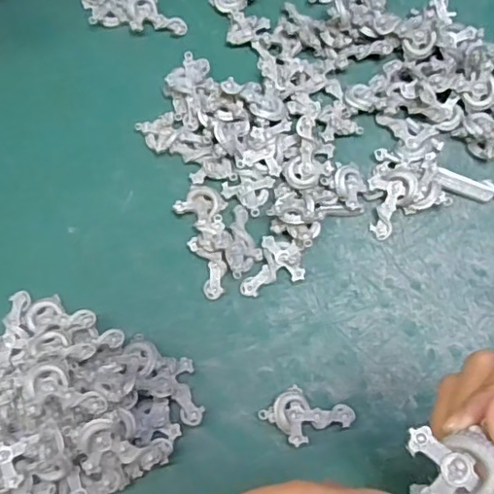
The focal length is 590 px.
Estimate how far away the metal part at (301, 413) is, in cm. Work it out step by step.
Opposite edges: (258, 412), (355, 418)
Real span ≈ 5.5 cm
Apparent span = √((355 − 258)² + (418 − 412)²) = 97 px
Distance from the camera = focal length × real span / apparent span = 590 × 5.5 / 97 = 33.5 cm
